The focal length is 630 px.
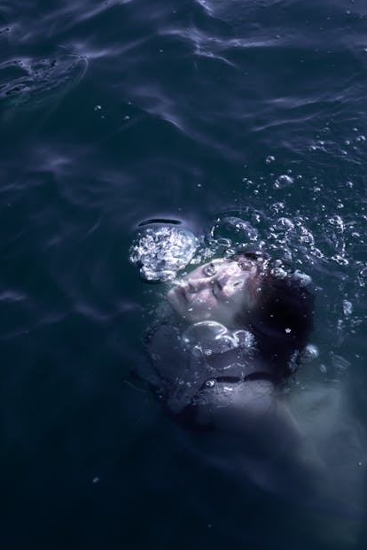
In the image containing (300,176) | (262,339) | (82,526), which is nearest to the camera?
(82,526)

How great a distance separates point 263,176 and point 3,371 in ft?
10.1

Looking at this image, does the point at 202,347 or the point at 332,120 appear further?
the point at 332,120

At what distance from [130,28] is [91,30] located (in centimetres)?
50

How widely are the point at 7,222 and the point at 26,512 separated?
281 cm

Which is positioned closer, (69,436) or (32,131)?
(69,436)

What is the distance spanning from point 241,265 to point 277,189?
4.40 ft

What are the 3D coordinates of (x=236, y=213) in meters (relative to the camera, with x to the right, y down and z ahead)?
(0.50, -0.58, 5.94)

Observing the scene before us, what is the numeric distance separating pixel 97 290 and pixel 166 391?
1196 mm

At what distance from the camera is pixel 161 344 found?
4.95m

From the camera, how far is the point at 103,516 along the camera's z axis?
4.06 meters

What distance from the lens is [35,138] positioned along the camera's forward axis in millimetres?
6780

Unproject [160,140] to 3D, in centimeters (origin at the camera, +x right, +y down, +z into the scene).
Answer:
(-25, -142, 665)

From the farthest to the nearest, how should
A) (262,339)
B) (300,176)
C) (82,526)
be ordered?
(300,176)
(262,339)
(82,526)

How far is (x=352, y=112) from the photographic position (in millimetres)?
6681

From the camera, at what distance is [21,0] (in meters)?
8.49

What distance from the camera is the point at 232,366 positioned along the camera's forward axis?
4.77 m

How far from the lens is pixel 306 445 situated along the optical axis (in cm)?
455

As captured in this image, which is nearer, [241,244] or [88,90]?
[241,244]

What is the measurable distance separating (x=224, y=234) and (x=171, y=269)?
653 millimetres

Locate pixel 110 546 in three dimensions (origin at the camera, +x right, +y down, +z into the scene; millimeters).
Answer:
(-454, 1690, 3920)

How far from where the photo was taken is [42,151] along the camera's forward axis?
664cm

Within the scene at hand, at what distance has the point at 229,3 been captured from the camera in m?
8.18
